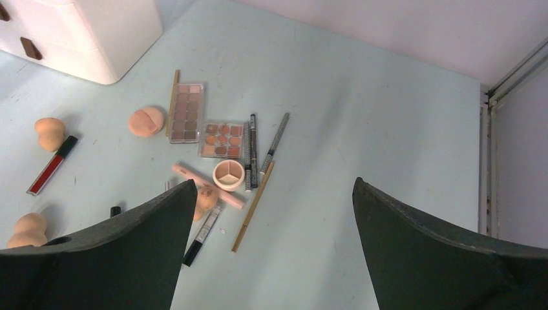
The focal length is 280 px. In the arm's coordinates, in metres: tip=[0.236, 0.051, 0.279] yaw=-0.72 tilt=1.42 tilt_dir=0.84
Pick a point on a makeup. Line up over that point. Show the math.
Makeup: pixel (69, 143)
Spot straight below the gripper: (260, 266)
Error right in the picture ≈ -0.313 m
Error up in the picture ≈ 0.180 m
Picture right, in the arm's axes = (cos(yaw), sin(yaw)) = (cos(-0.72), sin(-0.72)) = (0.752, -0.659)
Picture up, in the arm's axes = (-sin(yaw), cos(yaw)) = (0.659, 0.752)
Move = error right × picture right + error up × picture up = -0.313 × (0.752, -0.659) + 0.180 × (0.659, 0.752) = (-0.117, 0.342) m
Goal = tip + move = (0.236, 0.051) + (-0.117, 0.342) = (0.119, 0.393) m
Distance to move = √((-0.117)² + 0.342²) = 0.361 m
Lined up to begin with (within 0.02 m)? 0.361 ≥ 0.02, so no
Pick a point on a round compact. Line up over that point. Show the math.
Round compact: pixel (229, 174)
Spot straight below the gripper: (260, 266)
Error right in the picture ≈ -0.053 m
Error up in the picture ≈ 0.132 m
Picture right, in the arm's axes = (cos(yaw), sin(yaw)) = (cos(-0.72), sin(-0.72)) = (0.752, -0.659)
Picture up, in the arm's axes = (-sin(yaw), cos(yaw)) = (0.659, 0.752)
Move = error right × picture right + error up × picture up = -0.053 × (0.752, -0.659) + 0.132 × (0.659, 0.752) = (0.047, 0.134) m
Goal = tip + move = (0.236, 0.051) + (0.047, 0.134) = (0.283, 0.185) m
Distance to move = √(0.047² + 0.134²) = 0.142 m
Lined up to begin with (within 0.02 m)? 0.142 ≥ 0.02, so no
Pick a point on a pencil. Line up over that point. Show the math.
Pencil: pixel (271, 166)
Spot straight below the gripper: (260, 266)
Error right in the picture ≈ 0.014 m
Error up in the picture ≈ 0.153 m
Picture right, in the arm's axes = (cos(yaw), sin(yaw)) = (cos(-0.72), sin(-0.72)) = (0.752, -0.659)
Picture up, in the arm's axes = (-sin(yaw), cos(yaw)) = (0.659, 0.752)
Move = error right × picture right + error up × picture up = 0.014 × (0.752, -0.659) + 0.153 × (0.659, 0.752) = (0.111, 0.106) m
Goal = tip + move = (0.236, 0.051) + (0.111, 0.106) = (0.347, 0.157) m
Distance to move = √(0.111² + 0.106²) = 0.153 m
Lined up to begin with (within 0.02 m)? 0.153 ≥ 0.02, so no
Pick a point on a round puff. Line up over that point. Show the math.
Round puff: pixel (145, 123)
Spot straight below the gripper: (260, 266)
Error right in the picture ≈ -0.200 m
Error up in the picture ≈ 0.224 m
Picture right, in the arm's axes = (cos(yaw), sin(yaw)) = (cos(-0.72), sin(-0.72)) = (0.752, -0.659)
Picture up, in the arm's axes = (-sin(yaw), cos(yaw)) = (0.659, 0.752)
Move = error right × picture right + error up × picture up = -0.200 × (0.752, -0.659) + 0.224 × (0.659, 0.752) = (-0.003, 0.300) m
Goal = tip + move = (0.236, 0.051) + (-0.003, 0.300) = (0.233, 0.351) m
Distance to move = √((-0.003)² + 0.300²) = 0.300 m
Lined up to begin with (within 0.02 m)? 0.300 ≥ 0.02, so no
